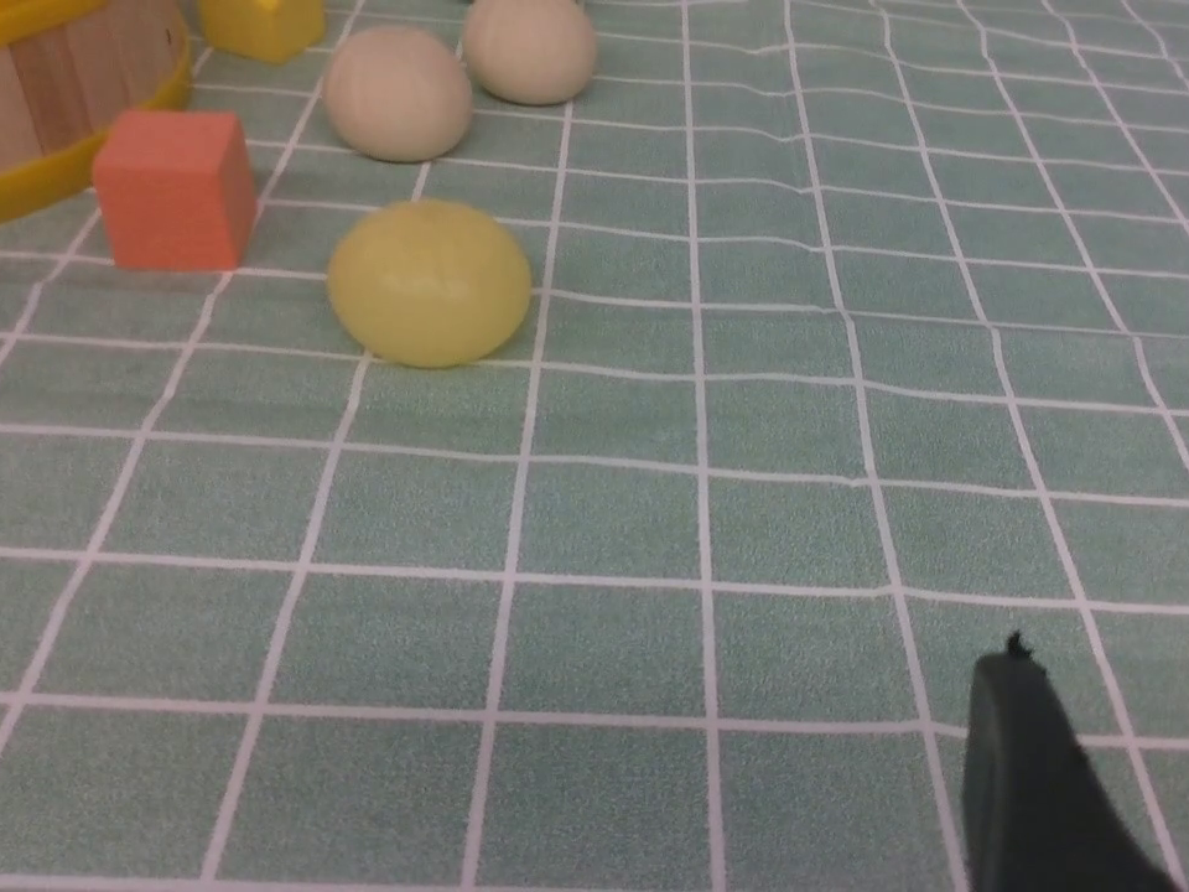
[INFO] Distance (the orange foam cube at 171,165, the pale yellow rounded bun at 398,88): 9.3 cm.
[INFO] the orange foam cube aperture needed: 4.6 cm.
[INFO] more remote of the pale yellow rounded bun at 398,88 and the orange foam cube: The pale yellow rounded bun.
